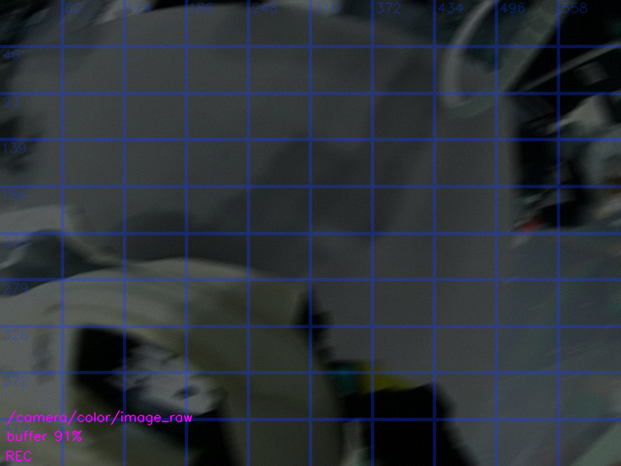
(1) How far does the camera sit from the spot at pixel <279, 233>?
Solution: roughly 39.7 cm
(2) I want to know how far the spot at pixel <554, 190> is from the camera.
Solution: roughly 129.4 cm
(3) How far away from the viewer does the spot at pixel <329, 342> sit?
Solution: roughly 39.7 cm
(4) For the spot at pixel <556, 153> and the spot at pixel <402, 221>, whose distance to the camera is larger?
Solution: the spot at pixel <556, 153>
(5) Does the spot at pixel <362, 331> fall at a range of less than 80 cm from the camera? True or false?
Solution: true
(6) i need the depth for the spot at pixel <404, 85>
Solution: roughly 43.7 cm
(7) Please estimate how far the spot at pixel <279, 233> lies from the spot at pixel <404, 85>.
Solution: roughly 34.0 cm
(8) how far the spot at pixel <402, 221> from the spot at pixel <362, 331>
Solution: roughly 18.0 cm
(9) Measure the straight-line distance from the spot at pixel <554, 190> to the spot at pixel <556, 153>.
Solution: roughly 60.2 cm
